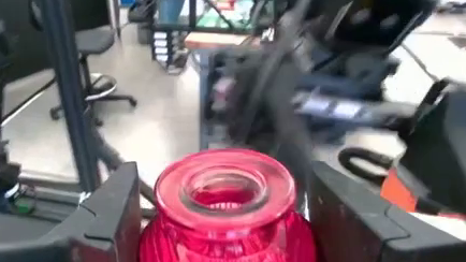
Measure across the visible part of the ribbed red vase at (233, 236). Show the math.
Physical size ≈ 4.5 cm
Edges: (141, 236), (312, 236)
Size in pixels = 312 - 141 = 171 px
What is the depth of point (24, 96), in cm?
320.7
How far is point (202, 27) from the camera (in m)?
1.93
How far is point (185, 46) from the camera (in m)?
1.90
